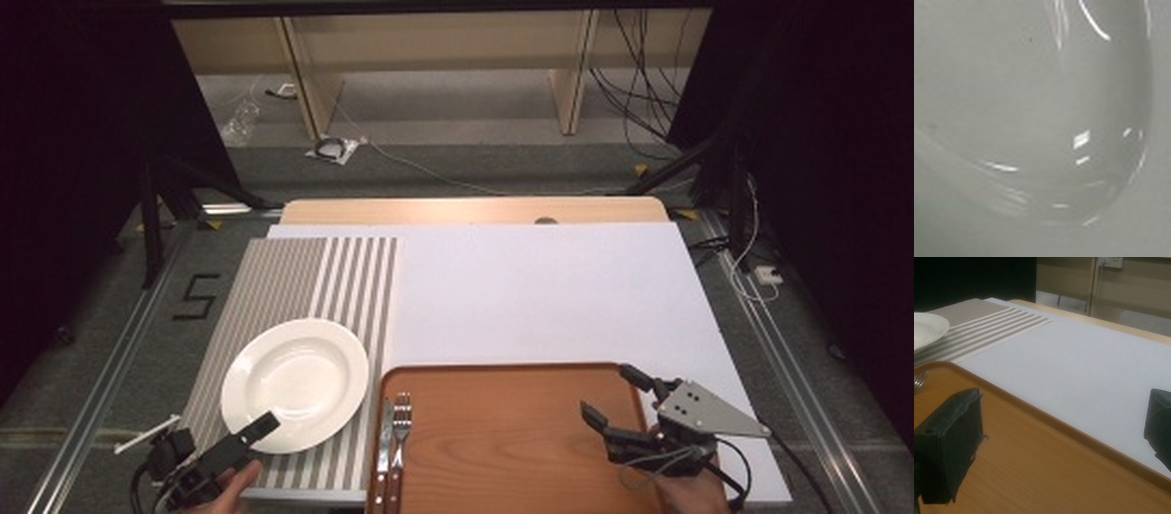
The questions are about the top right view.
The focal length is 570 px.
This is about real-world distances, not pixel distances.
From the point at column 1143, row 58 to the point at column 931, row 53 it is 9.4 centimeters.
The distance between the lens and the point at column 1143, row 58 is 22.2 centimeters.
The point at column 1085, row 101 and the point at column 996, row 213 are 7.5 centimeters apart.
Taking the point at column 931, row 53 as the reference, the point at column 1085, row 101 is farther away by 5.0 centimeters.
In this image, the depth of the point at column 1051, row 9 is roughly 21.0 centimeters.
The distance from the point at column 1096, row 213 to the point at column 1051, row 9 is 7.8 centimeters.
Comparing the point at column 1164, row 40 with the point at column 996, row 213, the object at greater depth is the point at column 1164, row 40.
